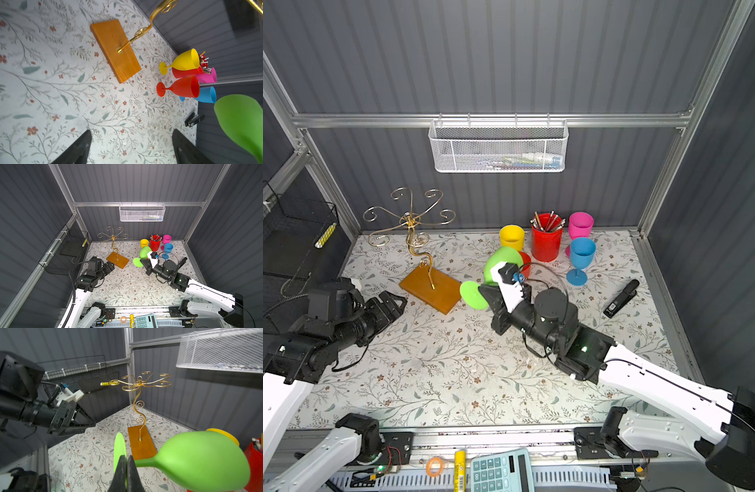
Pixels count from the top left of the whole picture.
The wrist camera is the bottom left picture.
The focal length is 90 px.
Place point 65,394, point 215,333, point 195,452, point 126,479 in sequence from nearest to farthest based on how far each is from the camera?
point 126,479 → point 195,452 → point 65,394 → point 215,333

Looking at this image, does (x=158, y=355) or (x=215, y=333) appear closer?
(x=215, y=333)

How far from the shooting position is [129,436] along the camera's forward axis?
1.813 ft

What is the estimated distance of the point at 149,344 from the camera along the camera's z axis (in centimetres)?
57.9

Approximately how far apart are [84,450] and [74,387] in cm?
37.3

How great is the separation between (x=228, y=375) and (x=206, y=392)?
3.96 inches

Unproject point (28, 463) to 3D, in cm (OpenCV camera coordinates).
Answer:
(-51.8, 27.8, 48.8)

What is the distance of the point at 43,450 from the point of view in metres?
0.551

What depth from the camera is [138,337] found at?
0.648m

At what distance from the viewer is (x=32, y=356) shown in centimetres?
42.5

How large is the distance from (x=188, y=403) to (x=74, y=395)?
602mm

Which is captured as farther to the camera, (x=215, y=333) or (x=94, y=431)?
(x=94, y=431)

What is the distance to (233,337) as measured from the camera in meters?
0.296

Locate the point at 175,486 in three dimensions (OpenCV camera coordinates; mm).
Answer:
(186, 279, 350)

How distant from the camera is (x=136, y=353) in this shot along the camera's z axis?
709mm

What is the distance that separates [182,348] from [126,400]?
23.84 inches

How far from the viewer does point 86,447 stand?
1.768ft
